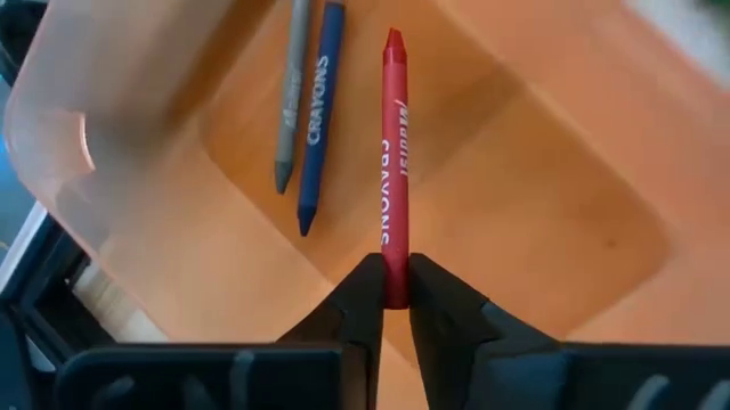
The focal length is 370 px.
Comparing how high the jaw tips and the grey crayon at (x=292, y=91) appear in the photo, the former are lower.
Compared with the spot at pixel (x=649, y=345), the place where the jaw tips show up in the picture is higher.
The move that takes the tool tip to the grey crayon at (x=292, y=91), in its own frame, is 3.9 cm left, 4.9 cm up and 5.1 cm forward.
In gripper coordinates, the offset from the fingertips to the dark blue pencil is 2.3 cm left, 7.4 cm up and 5.1 cm forward.
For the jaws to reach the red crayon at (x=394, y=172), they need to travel 0.3 cm left, 3.0 cm up and 0.1 cm forward.
